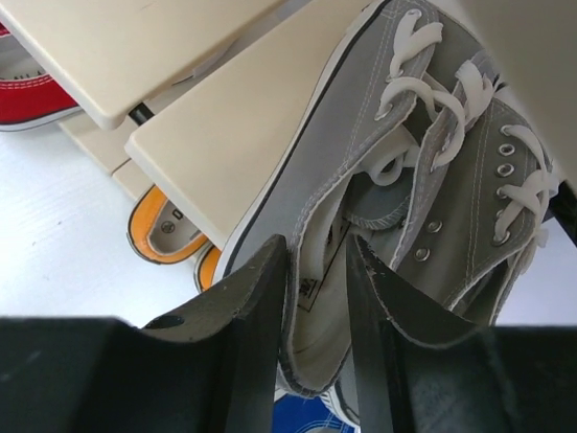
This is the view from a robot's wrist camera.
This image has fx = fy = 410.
To bring the grey shoe near (381, 165) toward the orange shoe near (164, 236), should the gripper drag it rightward in the image?
no

Does `assert z(the grey shoe near (381, 165)) <= z(the orange shoe near (164, 236))` pass, with z the distance along the camera's optical axis?
yes

Is this statement true or false: the orange shoe near (164, 236) is not to the right of the grey shoe near (381, 165)?
true

Were the two exactly the same model, which would appear bigger in this gripper's view, the grey shoe near (381, 165) or the orange shoe near (164, 236)?
the grey shoe

